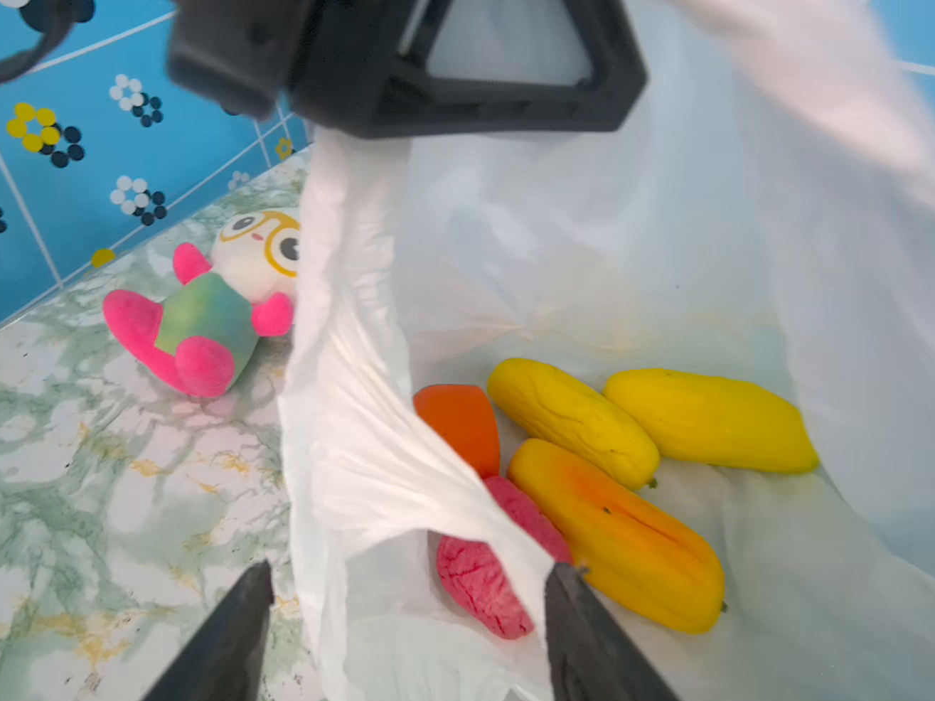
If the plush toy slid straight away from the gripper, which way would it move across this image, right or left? Left
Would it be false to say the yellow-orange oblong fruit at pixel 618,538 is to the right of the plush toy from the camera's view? No
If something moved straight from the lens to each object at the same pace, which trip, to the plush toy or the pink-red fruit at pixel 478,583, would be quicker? The pink-red fruit
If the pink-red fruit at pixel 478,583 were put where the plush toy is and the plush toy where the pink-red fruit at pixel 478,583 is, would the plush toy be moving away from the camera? No
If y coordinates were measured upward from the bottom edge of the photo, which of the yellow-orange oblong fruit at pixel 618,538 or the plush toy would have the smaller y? The yellow-orange oblong fruit
